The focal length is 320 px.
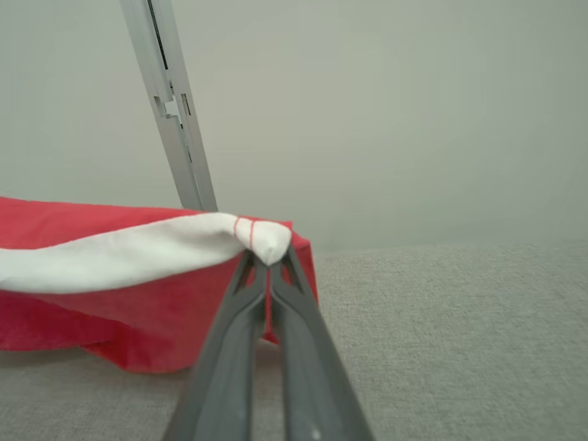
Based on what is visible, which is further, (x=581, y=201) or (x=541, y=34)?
(x=581, y=201)

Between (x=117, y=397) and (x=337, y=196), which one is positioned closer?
(x=117, y=397)

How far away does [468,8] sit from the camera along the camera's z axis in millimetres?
452

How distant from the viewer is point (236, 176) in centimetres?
58.5

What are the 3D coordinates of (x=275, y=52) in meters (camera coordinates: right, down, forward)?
(-0.028, -0.257, 0.482)

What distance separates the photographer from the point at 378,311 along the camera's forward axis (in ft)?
0.81

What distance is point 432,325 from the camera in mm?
232

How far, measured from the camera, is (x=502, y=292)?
259mm

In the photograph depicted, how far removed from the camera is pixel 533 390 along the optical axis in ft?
0.61

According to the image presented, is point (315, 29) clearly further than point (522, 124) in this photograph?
No

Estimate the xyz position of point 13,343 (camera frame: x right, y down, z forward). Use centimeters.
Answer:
(-19.3, 8.5, 19.3)

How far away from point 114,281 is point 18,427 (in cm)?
15.3

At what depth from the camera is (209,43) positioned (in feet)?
1.57

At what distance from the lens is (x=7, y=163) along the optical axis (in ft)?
1.92

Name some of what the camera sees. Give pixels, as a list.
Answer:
- garment [39,311]

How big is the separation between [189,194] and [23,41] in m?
0.38

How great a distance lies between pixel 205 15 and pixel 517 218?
0.62m

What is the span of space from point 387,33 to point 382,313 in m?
0.41
